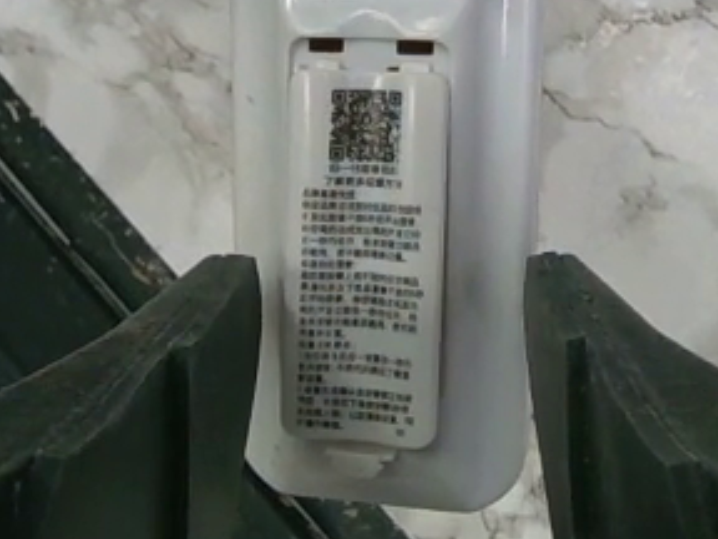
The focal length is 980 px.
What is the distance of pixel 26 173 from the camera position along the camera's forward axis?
41.2cm

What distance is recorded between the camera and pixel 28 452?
0.260ft

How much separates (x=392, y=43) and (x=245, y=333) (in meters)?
0.046

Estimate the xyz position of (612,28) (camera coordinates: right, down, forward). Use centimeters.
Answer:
(8.8, -8.3, 32.9)

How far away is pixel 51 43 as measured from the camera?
402 millimetres

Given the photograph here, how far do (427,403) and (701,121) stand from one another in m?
0.211

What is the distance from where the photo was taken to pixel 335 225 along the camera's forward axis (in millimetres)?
147

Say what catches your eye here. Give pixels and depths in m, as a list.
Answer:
- half-hidden remote control (372, 168): 0.144 m

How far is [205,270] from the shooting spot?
13.5cm

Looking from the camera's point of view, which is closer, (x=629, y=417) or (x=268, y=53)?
(x=629, y=417)

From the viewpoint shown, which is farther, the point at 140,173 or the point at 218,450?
the point at 140,173

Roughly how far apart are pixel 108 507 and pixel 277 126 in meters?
0.077

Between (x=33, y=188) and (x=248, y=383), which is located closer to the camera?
(x=248, y=383)

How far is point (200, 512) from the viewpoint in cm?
11.5

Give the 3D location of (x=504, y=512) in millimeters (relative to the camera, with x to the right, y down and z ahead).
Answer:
(51, 82, 345)

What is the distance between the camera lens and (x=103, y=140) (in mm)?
395

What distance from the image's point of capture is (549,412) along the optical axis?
124 mm

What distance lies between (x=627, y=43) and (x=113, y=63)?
20.2 cm
